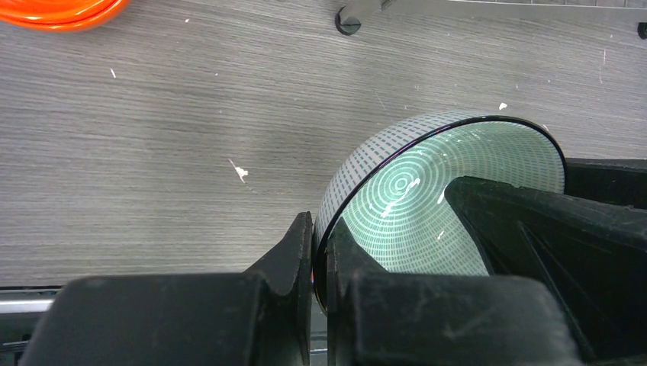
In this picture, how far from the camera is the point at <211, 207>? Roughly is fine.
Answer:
11in.
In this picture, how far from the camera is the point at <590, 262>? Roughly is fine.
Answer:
4in.
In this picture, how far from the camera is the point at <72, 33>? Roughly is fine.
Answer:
9in.
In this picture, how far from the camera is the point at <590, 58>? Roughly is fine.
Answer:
15in.
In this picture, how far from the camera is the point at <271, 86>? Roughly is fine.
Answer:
11in.
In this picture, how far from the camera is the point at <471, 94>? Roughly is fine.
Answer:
13in.
